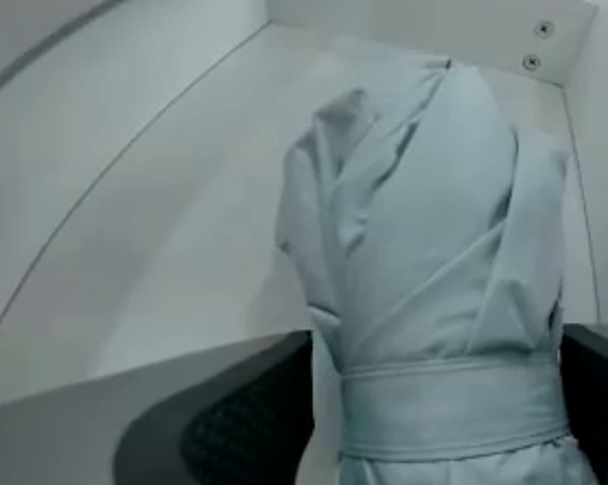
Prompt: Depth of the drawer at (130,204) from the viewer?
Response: 0.199 m

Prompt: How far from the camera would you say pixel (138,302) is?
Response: 0.169 m

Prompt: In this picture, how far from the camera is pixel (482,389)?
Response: 0.079 m

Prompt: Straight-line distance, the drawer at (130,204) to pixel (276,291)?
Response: 0.106 m

